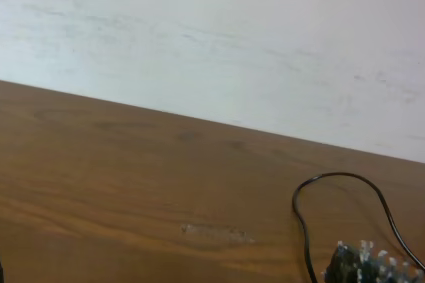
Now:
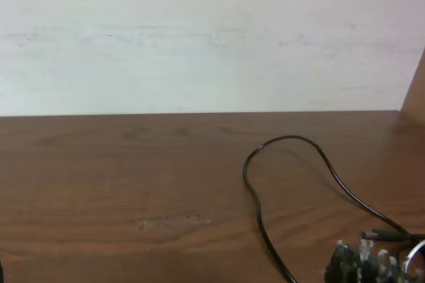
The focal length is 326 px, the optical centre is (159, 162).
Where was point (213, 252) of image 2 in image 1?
[253, 273]
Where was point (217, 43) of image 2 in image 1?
[291, 64]
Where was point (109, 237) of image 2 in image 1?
[152, 232]
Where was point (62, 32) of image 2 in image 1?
[141, 24]
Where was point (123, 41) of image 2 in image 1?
[197, 44]
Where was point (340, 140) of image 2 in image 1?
[399, 190]
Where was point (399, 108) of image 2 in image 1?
out of view
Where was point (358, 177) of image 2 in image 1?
[415, 233]
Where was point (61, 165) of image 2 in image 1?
[114, 151]
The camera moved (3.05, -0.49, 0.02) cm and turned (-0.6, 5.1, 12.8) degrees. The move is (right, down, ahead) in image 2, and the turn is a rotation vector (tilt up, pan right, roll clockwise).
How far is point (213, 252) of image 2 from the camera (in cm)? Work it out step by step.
In image 1: (253, 273)
Lens distortion: small
With the camera's turn undone = (253, 273) rotated by (0.6, -5.1, -12.8) degrees = (243, 247)
Shift in x = 243 - 213 = 30 px
Pixels from centre = 243 - 159 = 84 px
Depth = (focal length · move right - pixels from centre · move ahead) / shift = (326 · 3.05 - 84 · 0.02) / 30 = (994.3 - 1.68) / 30 = 992.62 / 30 = 33.1 cm
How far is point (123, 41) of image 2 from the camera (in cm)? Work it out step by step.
In image 1: (197, 44)
Lens distortion: small
With the camera's turn undone = (197, 44) rotated by (0.6, -5.1, -12.8) degrees = (141, 38)
Shift in x = 141 - 123 = 18 px
Pixels from centre = 141 - 159 = -18 px
Depth = (focal length · move right - pixels from centre · move ahead) / shift = (326 · 3.05 - (-18) · 0.02) / 18 = (994.3 - (-0.36)) / 18 = 994.66 / 18 = 55.3 cm
